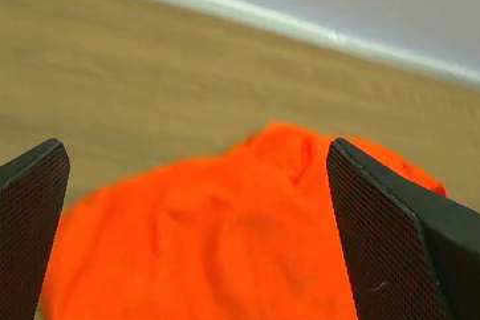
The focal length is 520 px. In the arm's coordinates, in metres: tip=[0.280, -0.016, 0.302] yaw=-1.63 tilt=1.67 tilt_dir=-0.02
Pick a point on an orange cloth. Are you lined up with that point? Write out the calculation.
Orange cloth: at (195, 283)
Going straight down, the gripper lands: below the image
Offset right in the image ≈ 0.096 m
Offset up in the image ≈ 0.098 m
Image right, in the arm's axes = (cos(yaw), sin(yaw)) = (cos(-1.63), sin(-1.63)) = (-0.059, -0.998)
Image up, in the arm's axes = (-sin(yaw), cos(yaw)) = (0.998, -0.059)
Move = offset right × image right + offset up × image up = 0.096 × (-0.059, -0.998) + 0.098 × (0.998, -0.059) = (0.092, -0.102) m
New position = tip + move = (0.280, -0.016) + (0.092, -0.102) = (0.372, -0.118) m
Length of the move = √(0.092² + (-0.102)²) = 0.137 m
Lined up (within 0.02 m)? 0.137 ≥ 0.02, so no
